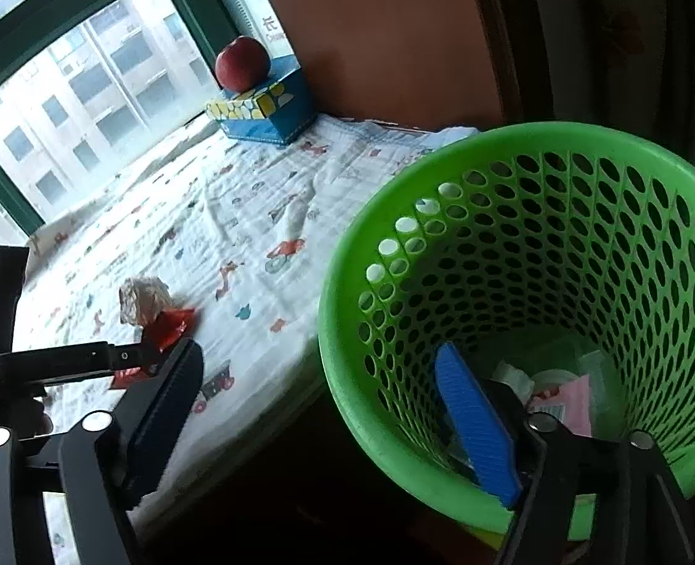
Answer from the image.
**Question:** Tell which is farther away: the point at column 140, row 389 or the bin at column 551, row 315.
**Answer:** The bin at column 551, row 315.

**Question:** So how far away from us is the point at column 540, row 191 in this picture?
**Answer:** 27.7 cm.

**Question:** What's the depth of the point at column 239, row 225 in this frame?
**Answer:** 42.0 cm.

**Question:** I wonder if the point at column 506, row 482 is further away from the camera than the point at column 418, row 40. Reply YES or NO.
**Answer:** NO.

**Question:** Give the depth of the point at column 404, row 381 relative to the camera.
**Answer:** 26.9 cm.

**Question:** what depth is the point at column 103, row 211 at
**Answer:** 69.7 cm.

